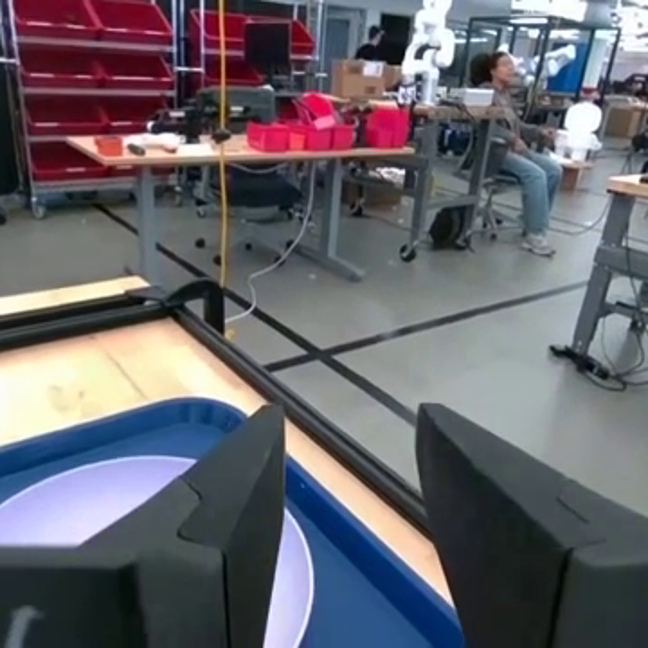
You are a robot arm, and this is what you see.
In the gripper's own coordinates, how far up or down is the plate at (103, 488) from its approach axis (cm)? It's 24.1 cm down in the gripper's frame.
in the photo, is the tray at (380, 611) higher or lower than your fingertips In the photo, the tray at (380, 611) appears lower than the fingertips.
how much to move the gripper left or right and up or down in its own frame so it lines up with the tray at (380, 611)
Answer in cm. The gripper should go 5.1 cm to the right and 27.7 cm down.
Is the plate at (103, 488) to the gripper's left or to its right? Left for the plate at (103, 488).
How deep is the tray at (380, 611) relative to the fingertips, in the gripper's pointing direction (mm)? 217 mm in the pointing direction.
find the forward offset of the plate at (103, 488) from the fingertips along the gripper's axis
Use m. 0.310 m forward.
